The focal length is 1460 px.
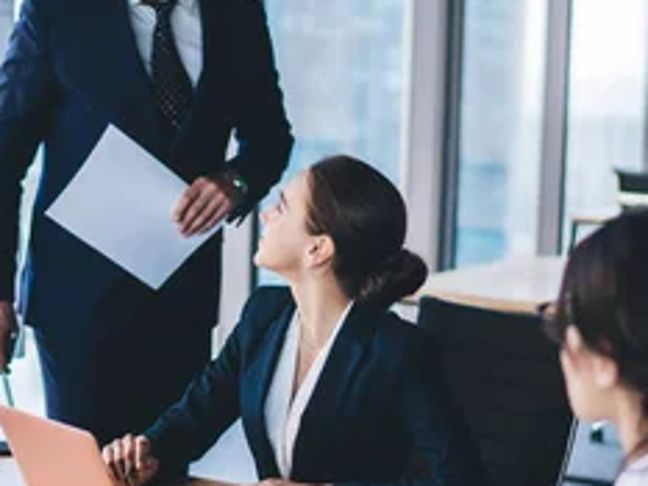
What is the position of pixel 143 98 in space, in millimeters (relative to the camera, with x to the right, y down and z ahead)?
(-339, -271, 2722)

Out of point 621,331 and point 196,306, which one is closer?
point 621,331

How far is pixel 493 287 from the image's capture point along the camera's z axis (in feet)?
16.3

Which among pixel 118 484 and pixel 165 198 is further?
pixel 165 198

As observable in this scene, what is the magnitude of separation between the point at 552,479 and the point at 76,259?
943 mm

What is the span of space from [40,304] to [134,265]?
0.70ft

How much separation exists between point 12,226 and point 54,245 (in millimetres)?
93

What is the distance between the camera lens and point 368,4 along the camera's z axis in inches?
264

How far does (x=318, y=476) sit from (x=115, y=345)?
537 millimetres

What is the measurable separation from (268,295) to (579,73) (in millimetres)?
6941

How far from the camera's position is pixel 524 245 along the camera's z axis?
8815 mm

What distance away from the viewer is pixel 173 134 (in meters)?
2.75

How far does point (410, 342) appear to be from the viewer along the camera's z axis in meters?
2.33

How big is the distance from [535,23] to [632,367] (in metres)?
7.25

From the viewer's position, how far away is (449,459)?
2199 mm

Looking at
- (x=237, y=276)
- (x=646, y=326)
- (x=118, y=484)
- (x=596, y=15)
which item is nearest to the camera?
(x=646, y=326)

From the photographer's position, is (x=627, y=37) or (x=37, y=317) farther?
(x=627, y=37)

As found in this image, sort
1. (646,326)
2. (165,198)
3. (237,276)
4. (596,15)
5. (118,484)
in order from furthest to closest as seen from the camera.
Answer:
(596,15) → (237,276) → (165,198) → (118,484) → (646,326)

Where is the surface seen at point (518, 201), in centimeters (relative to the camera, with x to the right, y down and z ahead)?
(114, -24, 865)

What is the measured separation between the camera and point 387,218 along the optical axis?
2.41 m

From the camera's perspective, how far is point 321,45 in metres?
6.34

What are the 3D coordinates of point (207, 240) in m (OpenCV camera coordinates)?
(-0.22, -0.01, 2.72)

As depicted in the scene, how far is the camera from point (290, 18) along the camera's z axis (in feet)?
20.0
